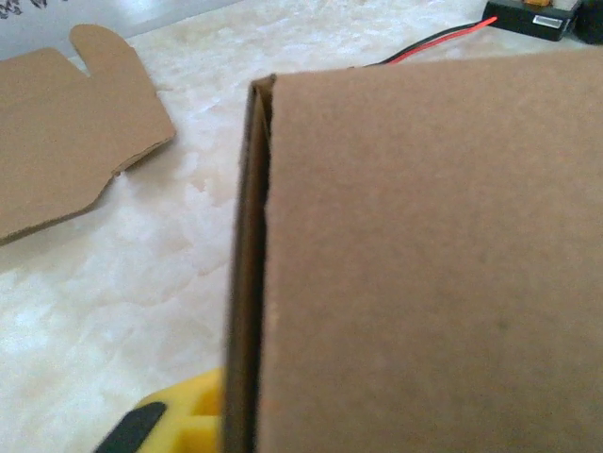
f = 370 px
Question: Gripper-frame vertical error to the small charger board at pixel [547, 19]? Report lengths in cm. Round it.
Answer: 9 cm up

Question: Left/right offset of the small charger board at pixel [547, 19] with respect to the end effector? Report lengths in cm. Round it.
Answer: 20 cm right

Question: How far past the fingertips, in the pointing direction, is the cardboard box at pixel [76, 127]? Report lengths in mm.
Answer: 231 mm

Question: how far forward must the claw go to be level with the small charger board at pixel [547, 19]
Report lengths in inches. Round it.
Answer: 11 in

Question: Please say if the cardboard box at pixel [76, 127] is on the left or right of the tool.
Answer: Left

